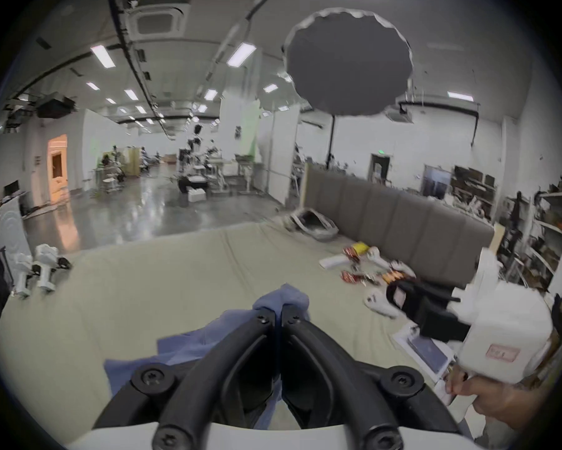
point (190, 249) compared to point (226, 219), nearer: point (190, 249)
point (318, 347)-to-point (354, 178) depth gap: 83.1 centimeters
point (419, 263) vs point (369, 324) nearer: point (369, 324)
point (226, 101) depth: 470.2 centimeters
